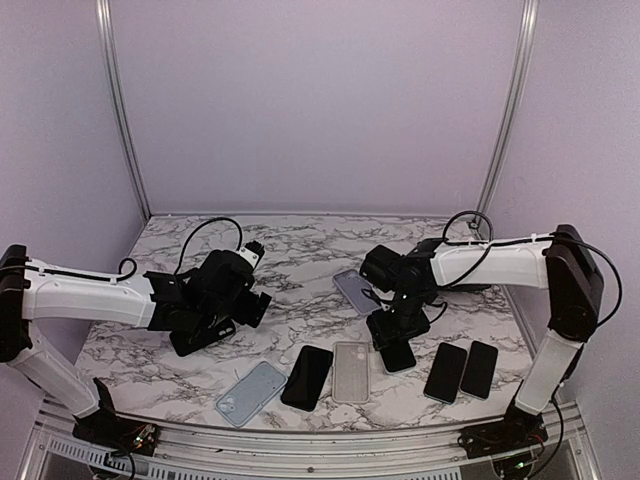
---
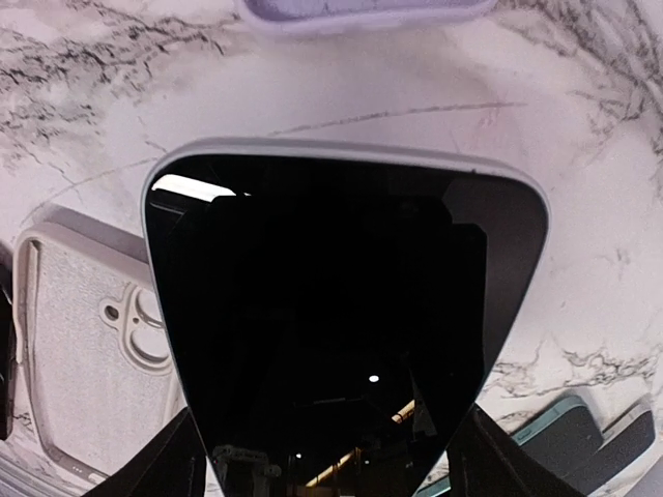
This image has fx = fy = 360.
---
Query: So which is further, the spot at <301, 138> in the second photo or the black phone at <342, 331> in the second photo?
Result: the spot at <301, 138> in the second photo
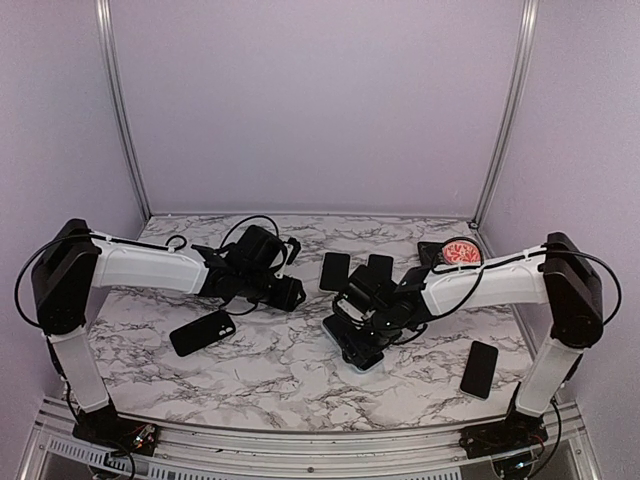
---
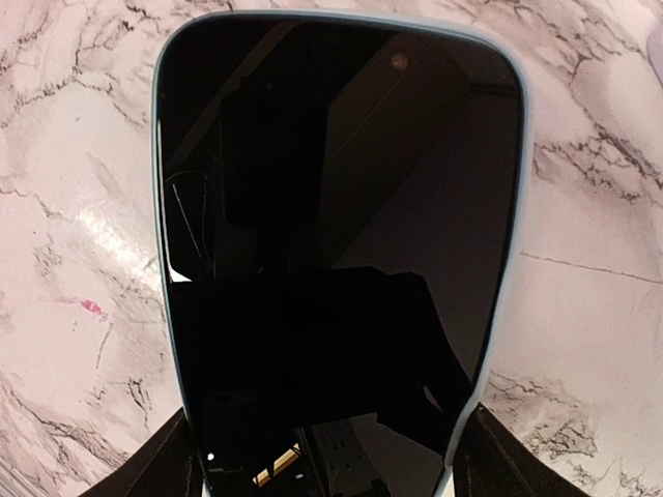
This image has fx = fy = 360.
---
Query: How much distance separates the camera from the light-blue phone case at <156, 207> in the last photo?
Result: 10.3 cm
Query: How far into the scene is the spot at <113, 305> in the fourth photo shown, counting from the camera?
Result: 10.8 cm
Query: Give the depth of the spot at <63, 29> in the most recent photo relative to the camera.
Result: 9.4 cm
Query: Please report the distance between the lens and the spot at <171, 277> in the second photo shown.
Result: 6.3 cm
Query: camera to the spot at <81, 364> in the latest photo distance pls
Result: 11.1 cm
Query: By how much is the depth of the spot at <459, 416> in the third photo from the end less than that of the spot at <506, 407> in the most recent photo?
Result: 3.2 cm
